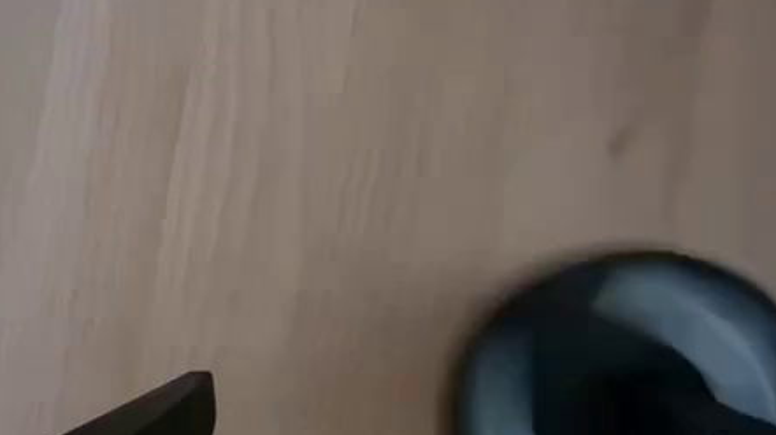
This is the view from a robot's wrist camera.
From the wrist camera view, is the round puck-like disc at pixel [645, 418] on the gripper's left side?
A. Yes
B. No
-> B
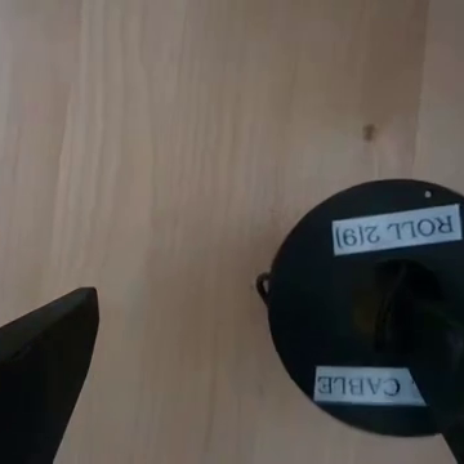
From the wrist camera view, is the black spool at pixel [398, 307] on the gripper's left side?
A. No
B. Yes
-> A
